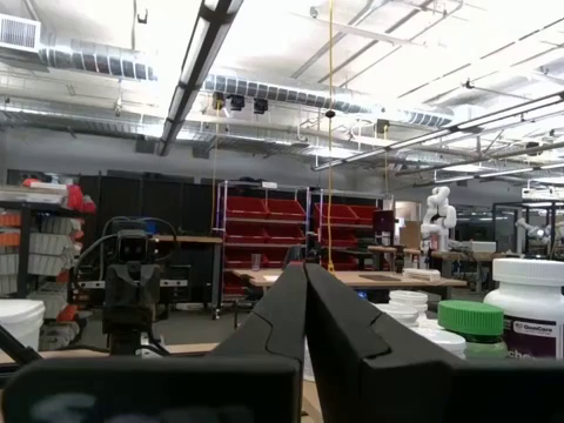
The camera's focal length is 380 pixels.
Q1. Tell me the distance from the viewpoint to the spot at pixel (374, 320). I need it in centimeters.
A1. about 7.1 centimeters

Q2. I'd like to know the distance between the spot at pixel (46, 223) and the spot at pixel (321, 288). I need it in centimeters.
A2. about 282.3 centimeters

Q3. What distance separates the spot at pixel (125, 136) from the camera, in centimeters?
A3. about 512.0 centimeters

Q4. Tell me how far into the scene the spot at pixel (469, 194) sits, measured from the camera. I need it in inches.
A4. about 219.4 inches

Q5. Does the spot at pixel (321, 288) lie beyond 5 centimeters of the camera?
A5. yes

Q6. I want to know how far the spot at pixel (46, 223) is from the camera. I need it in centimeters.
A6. about 243.8 centimeters

